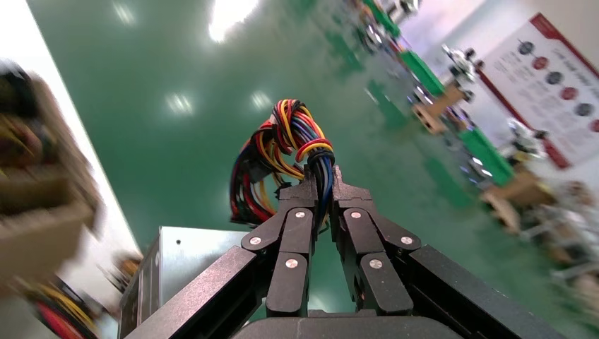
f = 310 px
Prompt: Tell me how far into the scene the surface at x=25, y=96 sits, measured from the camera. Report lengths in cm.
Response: 46.7

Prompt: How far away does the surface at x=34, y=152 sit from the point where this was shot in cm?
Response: 43.0

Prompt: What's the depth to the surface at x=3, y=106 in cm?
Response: 45.1

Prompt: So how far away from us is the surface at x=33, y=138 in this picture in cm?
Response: 42.8

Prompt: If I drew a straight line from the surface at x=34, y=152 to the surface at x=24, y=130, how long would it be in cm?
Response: 3.3

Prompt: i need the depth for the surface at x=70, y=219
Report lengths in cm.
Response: 42.4

